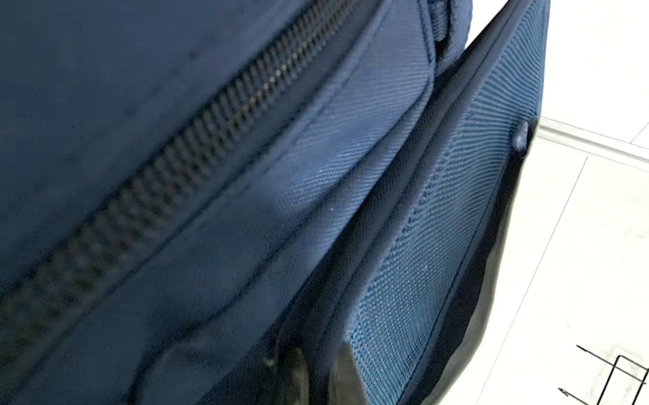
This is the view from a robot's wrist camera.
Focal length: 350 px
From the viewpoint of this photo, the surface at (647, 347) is 62.7 cm away.
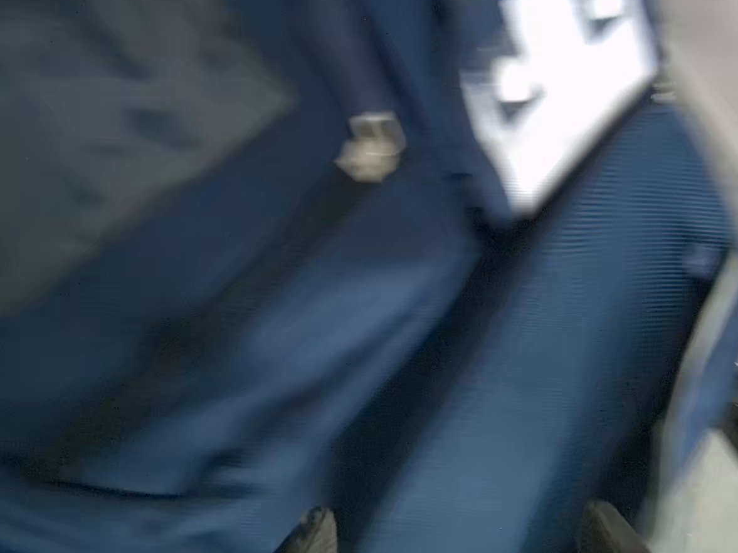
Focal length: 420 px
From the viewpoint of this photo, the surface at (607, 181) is 16.7 cm away.
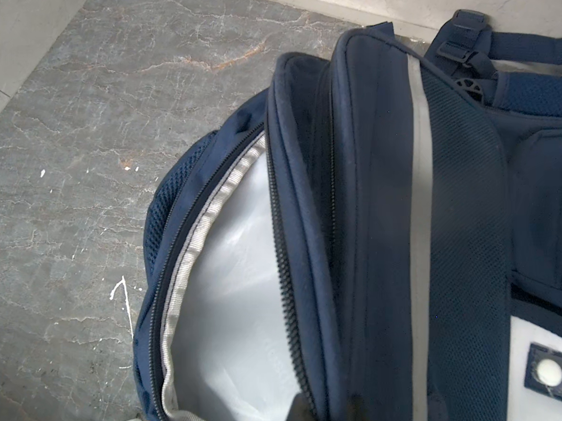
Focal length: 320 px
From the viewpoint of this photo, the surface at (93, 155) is 44.8 cm away.
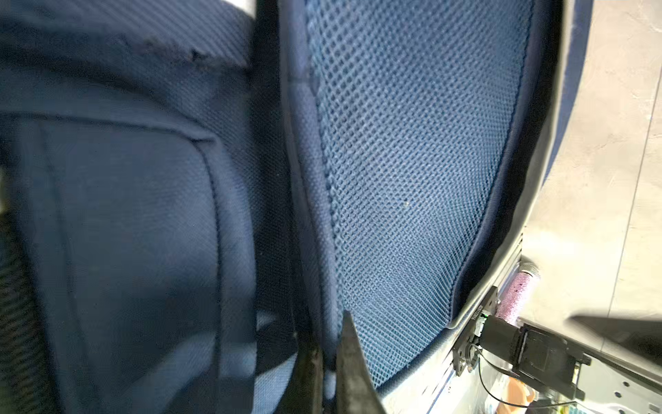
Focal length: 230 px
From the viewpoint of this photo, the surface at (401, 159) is 7.5 cm away.
